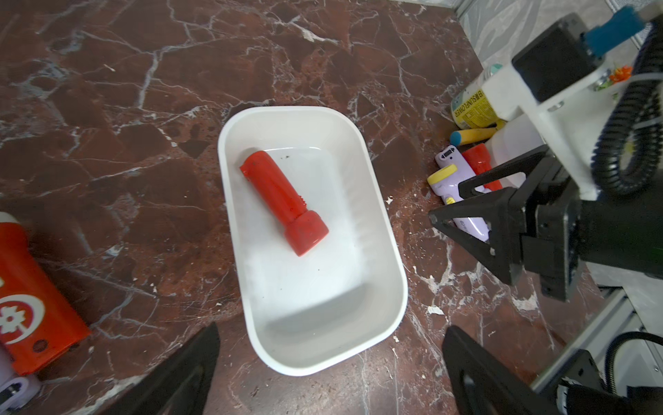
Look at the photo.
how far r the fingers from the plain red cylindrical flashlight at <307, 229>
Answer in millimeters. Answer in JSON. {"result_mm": 161}
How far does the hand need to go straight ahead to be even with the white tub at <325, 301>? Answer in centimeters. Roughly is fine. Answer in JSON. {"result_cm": 14}
